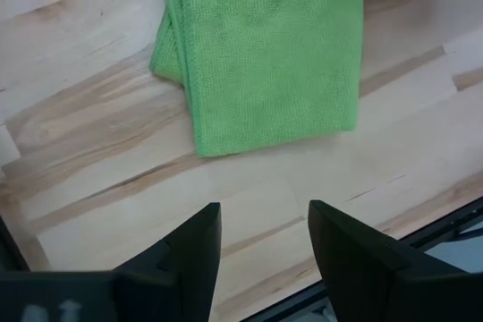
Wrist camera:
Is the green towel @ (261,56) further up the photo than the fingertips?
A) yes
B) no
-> A
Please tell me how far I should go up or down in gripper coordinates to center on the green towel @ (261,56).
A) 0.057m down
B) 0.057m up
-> B
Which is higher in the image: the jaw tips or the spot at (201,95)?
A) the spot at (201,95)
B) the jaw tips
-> A
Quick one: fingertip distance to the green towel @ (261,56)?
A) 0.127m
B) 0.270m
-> A
